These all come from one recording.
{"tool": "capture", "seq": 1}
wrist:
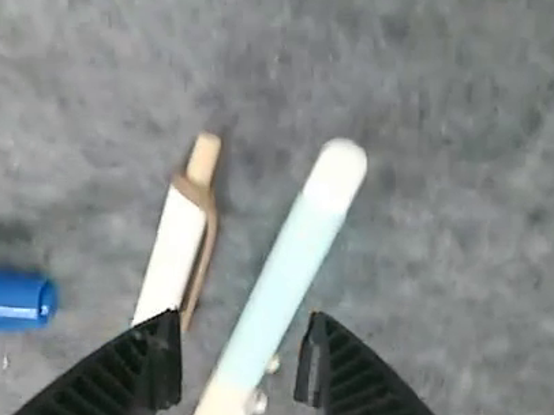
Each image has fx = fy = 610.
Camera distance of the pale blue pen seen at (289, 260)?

14.7 cm.

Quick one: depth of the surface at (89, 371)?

10.6 cm.

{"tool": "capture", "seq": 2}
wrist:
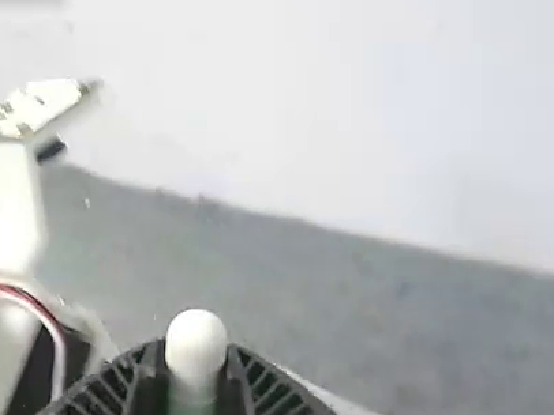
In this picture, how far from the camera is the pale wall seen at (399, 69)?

45.0 cm.

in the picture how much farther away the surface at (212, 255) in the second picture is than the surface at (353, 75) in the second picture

7.2 cm.

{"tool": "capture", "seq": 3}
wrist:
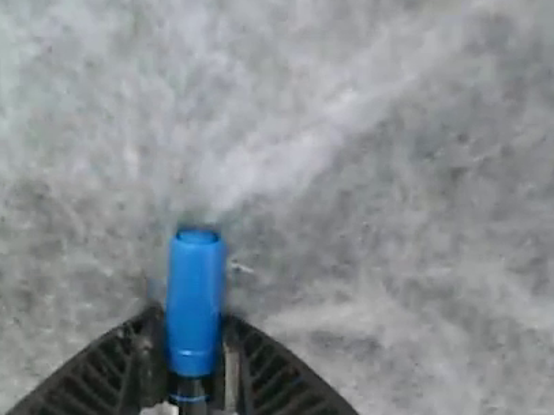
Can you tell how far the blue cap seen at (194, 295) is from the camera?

12.1 cm.

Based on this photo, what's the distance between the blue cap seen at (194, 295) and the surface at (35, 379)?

4.2 cm.

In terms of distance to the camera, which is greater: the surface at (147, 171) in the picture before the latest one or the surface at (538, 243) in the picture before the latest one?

The surface at (147, 171) in the picture before the latest one.

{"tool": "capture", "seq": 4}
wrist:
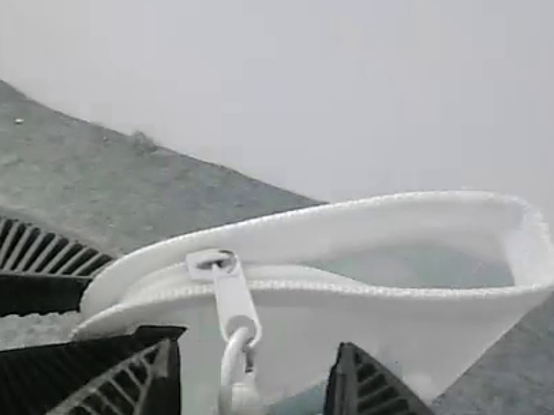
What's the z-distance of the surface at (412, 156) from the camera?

48.8 cm.

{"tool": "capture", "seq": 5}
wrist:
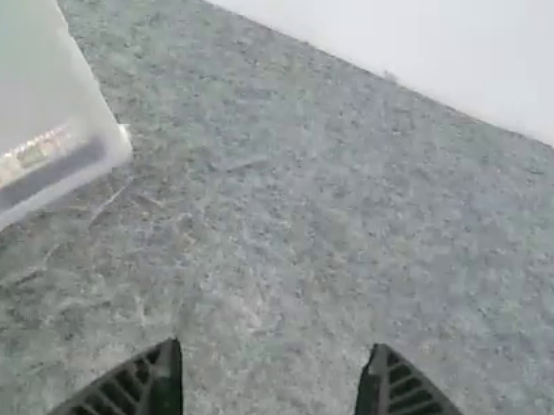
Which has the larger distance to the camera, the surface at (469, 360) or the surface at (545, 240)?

The surface at (545, 240).

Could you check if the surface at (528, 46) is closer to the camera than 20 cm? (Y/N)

N.

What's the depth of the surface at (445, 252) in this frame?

32.8 cm.

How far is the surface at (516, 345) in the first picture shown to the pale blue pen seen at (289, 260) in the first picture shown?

7.0 cm.

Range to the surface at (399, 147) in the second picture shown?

48.7 cm.

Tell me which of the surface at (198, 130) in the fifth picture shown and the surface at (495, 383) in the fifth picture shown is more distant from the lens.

The surface at (198, 130) in the fifth picture shown.

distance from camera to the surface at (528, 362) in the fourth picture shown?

39.8 cm.

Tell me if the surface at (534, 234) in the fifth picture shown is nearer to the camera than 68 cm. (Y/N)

Y.

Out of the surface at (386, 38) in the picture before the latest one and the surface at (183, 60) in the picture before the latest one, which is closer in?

The surface at (386, 38) in the picture before the latest one.

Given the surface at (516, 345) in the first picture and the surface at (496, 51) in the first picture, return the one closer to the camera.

The surface at (496, 51) in the first picture.

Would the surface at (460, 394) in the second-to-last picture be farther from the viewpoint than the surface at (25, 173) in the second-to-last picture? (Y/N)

N.

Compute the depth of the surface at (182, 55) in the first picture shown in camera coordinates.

13.5 cm.

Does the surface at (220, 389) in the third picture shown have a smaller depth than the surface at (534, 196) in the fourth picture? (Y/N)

Y.

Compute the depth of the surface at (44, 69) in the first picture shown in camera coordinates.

13.5 cm.

